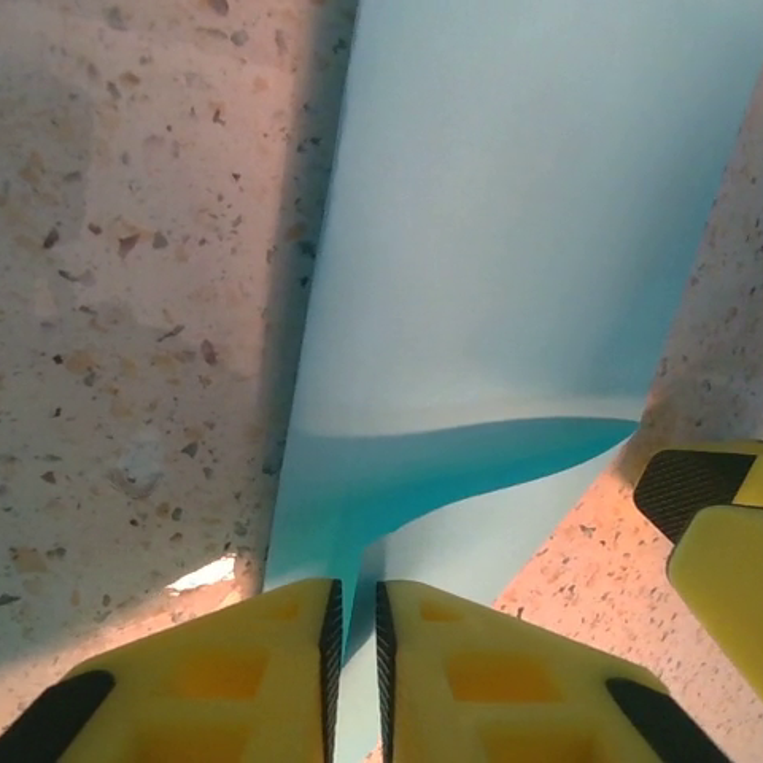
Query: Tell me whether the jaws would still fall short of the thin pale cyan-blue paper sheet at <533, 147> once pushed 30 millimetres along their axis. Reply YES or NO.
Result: YES
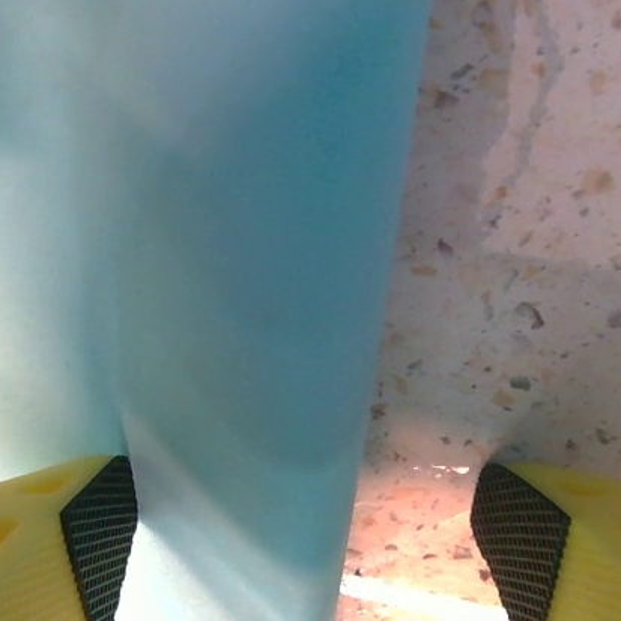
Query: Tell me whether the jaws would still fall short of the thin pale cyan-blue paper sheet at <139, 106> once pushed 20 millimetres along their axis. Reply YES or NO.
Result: NO
